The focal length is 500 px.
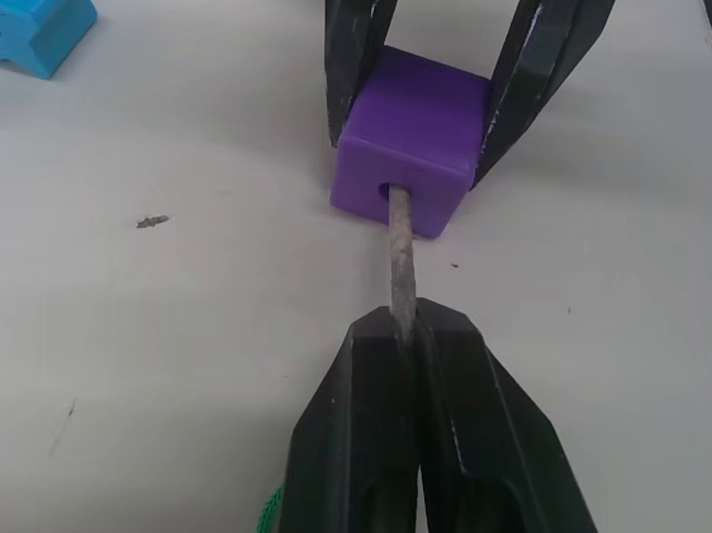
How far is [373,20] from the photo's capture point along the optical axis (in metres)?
0.102

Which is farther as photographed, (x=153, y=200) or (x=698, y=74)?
(x=698, y=74)

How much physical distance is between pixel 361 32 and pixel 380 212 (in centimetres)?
4.0

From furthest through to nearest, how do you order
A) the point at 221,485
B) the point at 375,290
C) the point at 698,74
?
the point at 698,74
the point at 375,290
the point at 221,485

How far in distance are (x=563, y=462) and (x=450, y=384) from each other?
0.055ft

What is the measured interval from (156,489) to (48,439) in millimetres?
24

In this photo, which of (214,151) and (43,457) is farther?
(214,151)

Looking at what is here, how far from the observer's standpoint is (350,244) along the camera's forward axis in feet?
0.400

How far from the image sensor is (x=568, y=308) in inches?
4.68

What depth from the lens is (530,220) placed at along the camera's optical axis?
0.423 ft

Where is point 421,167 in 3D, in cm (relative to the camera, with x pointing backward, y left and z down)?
(-10.5, -1.4, -2.1)

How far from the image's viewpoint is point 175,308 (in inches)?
4.37

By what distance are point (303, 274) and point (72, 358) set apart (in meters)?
0.052

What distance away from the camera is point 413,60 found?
11.5cm

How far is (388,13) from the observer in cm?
10.9

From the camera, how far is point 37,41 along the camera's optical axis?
0.132m

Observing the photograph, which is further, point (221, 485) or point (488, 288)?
point (488, 288)

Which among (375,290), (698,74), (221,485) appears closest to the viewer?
(221,485)

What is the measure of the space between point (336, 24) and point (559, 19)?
44 millimetres

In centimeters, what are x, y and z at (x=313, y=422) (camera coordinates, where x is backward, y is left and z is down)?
(-6.7, 0.6, 2.1)

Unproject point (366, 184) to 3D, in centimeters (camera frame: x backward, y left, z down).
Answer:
(-11.4, -0.2, -1.9)

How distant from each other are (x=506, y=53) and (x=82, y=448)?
0.121 metres

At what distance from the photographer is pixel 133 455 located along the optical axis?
9.6 cm
